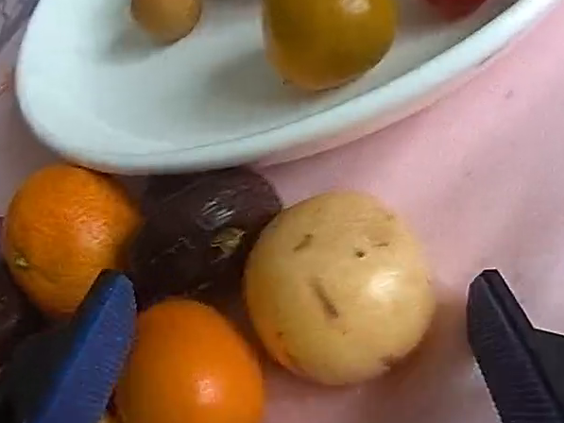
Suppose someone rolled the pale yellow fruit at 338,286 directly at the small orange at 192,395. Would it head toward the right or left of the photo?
left

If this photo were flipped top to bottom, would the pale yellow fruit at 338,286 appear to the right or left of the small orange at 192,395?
right

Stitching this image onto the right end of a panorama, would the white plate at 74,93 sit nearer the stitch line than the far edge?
yes

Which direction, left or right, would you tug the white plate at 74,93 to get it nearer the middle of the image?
right

